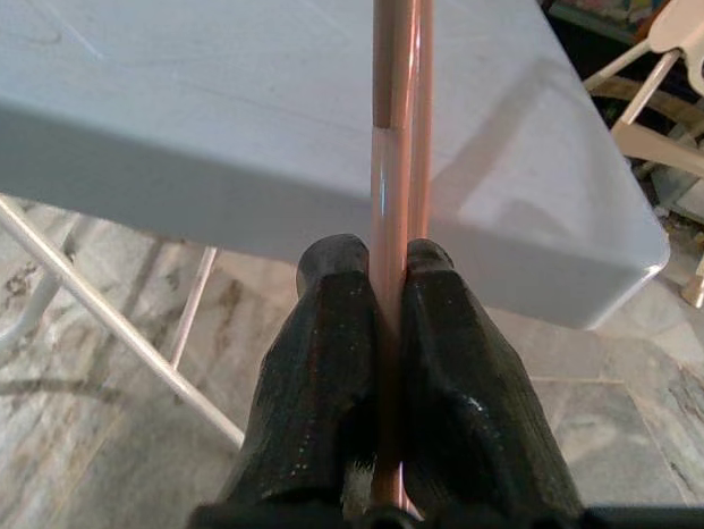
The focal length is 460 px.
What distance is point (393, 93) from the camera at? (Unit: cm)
7.7 cm
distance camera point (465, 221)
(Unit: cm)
15.6 cm
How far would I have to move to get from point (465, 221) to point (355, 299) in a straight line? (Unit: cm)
9.6 cm
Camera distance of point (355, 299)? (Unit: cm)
7.0 cm
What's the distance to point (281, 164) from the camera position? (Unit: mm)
144 mm
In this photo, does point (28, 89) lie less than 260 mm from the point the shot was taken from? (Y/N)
Y
